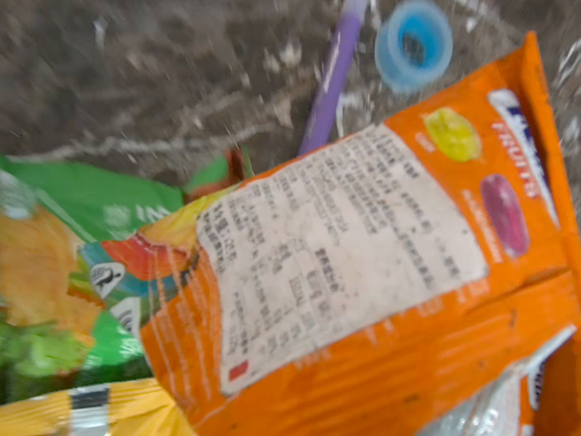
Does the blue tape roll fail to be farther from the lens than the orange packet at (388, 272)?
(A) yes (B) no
(B)

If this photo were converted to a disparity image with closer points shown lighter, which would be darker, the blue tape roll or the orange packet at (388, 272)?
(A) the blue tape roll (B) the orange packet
(A)

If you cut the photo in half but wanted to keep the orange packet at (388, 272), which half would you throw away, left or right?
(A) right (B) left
(B)

